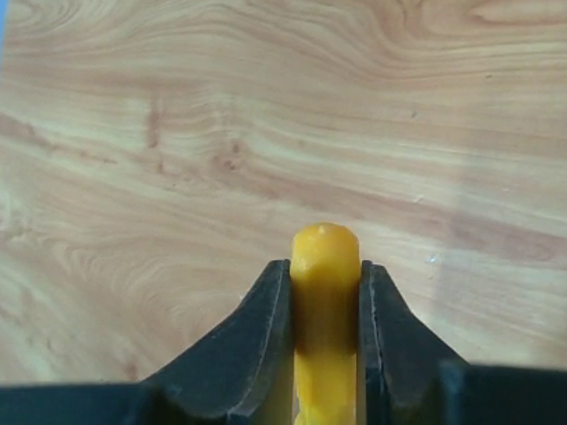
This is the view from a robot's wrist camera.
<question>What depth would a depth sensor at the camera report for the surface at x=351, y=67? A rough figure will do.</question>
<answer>Around 29 cm.</answer>
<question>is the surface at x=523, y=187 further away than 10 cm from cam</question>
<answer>Yes.</answer>
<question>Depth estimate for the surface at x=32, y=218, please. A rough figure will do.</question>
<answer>Around 55 cm.</answer>
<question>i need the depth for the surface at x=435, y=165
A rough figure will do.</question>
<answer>Around 25 cm.</answer>
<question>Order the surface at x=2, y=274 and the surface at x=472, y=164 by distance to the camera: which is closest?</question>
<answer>The surface at x=472, y=164.</answer>
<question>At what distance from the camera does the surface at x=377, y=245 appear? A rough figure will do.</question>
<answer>Around 27 cm.</answer>
